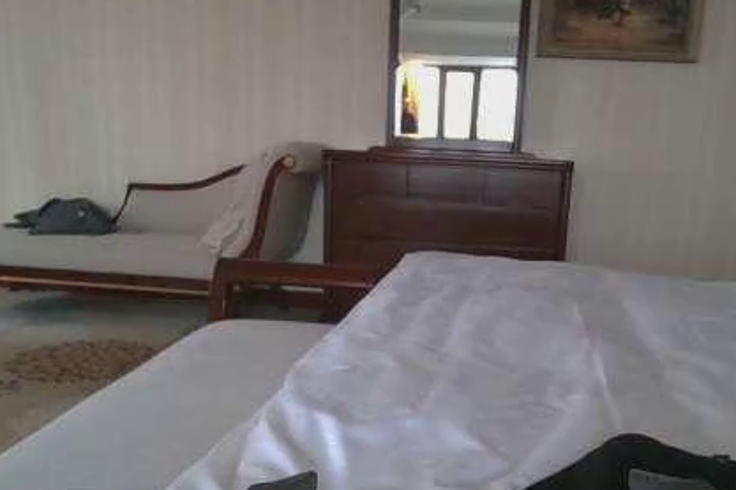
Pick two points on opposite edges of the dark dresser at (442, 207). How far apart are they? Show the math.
Real size: about 112.3 cm
Endpoints: (325, 207), (567, 207)
Apparent size = 567 - 325 = 242 px
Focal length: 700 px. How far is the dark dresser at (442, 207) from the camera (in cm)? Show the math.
Depth = focal length * real size / apparent size = 700 * 112.3 / 242 = 324.8 cm
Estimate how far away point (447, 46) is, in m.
3.451
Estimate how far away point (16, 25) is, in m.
3.618
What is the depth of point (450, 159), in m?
3.182
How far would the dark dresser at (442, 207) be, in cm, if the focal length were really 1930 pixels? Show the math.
Depth = focal length * real size / apparent size = 1930 * 112.3 / 242 = 895.6 cm
